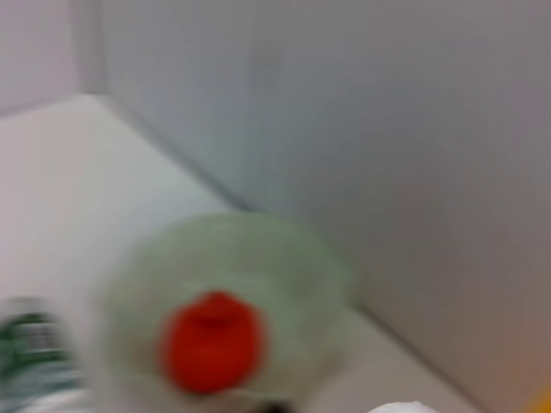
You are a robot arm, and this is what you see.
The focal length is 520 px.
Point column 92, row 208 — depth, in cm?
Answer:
60.1
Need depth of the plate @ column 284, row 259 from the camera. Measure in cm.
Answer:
49.3
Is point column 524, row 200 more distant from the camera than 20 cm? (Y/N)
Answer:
Y
